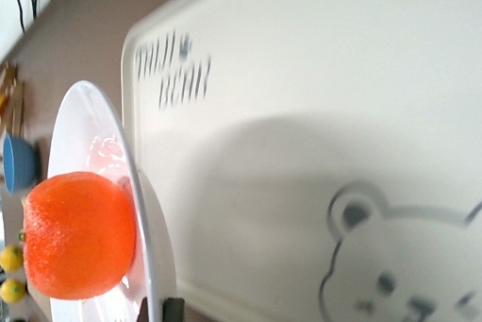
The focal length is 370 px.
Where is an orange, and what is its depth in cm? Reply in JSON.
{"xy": [78, 214], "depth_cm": 19.5}
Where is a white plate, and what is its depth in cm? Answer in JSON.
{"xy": [89, 144], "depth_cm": 24.6}
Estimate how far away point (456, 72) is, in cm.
15.9
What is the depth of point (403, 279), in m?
0.182
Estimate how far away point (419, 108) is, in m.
0.172
